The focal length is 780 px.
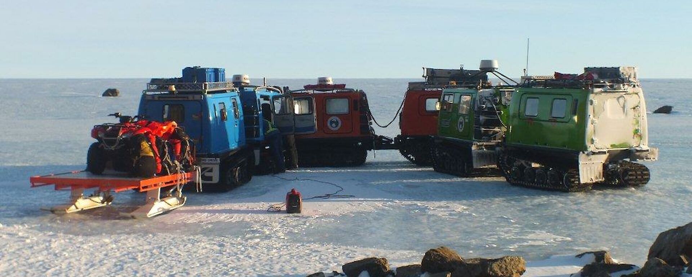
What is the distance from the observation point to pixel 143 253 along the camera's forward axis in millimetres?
11031

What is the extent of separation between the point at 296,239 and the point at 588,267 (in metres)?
4.63

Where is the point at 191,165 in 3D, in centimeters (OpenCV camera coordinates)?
(-309, 54, 1562)

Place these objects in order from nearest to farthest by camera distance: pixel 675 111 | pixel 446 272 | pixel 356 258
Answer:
pixel 446 272
pixel 356 258
pixel 675 111

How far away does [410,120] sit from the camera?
22.1 m

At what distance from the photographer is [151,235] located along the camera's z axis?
40.4 feet

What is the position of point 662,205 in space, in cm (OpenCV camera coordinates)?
(598, 126, 1480)

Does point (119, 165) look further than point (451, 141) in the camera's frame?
No

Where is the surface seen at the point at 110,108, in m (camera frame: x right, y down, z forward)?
(-16.64, -2.15, 55.25)

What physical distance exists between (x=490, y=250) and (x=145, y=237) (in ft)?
17.2

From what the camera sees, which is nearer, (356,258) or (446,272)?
(446,272)

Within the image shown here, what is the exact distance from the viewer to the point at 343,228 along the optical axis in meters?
12.9

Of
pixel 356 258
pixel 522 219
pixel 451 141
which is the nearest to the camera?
pixel 356 258

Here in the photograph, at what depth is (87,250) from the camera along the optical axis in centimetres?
1123

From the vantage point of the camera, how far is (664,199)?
1541cm

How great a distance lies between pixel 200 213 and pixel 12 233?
327 centimetres

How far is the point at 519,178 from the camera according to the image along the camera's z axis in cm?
1750

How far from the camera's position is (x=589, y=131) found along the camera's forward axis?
1620cm

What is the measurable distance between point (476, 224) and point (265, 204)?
166 inches

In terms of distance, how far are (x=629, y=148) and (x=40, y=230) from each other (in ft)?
38.6

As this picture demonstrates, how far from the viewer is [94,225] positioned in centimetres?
1309

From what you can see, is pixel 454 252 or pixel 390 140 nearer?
pixel 454 252

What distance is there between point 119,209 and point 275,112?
25.3 ft
